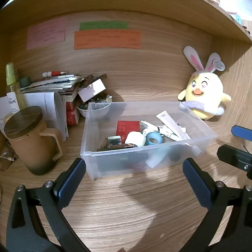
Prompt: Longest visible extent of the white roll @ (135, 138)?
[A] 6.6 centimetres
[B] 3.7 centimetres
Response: B

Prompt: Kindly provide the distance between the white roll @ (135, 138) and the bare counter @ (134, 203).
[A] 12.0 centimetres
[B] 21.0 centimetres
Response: A

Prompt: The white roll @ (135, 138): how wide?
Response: 2.6 centimetres.

